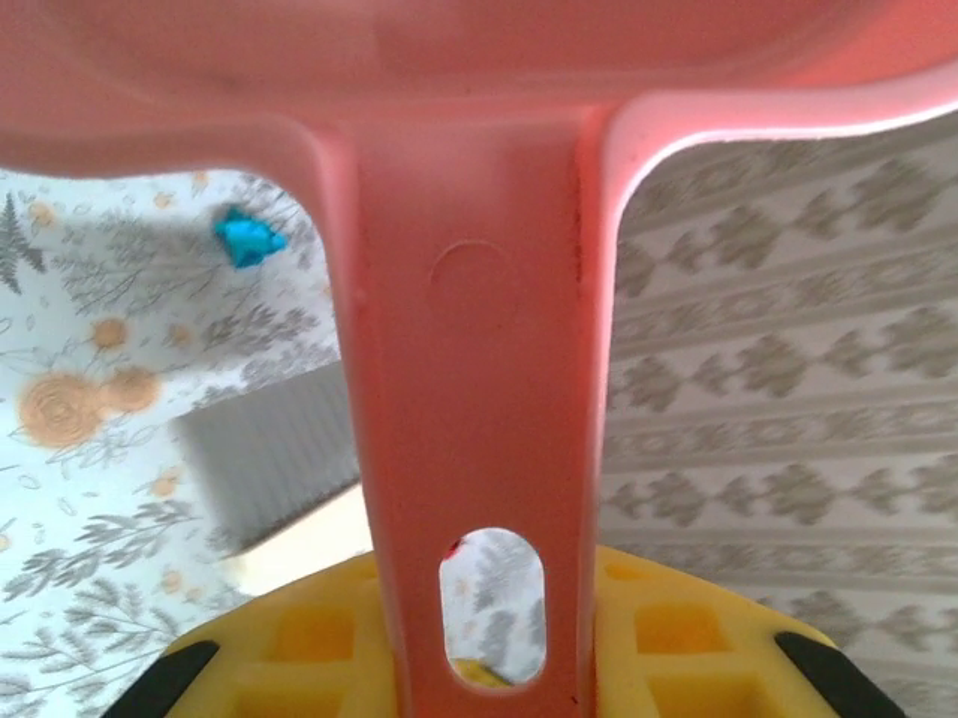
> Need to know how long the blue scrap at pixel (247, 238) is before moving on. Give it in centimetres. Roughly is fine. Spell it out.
five centimetres
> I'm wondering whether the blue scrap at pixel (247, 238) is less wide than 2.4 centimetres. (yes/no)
no
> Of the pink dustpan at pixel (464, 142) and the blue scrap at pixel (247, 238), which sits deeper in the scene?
the blue scrap
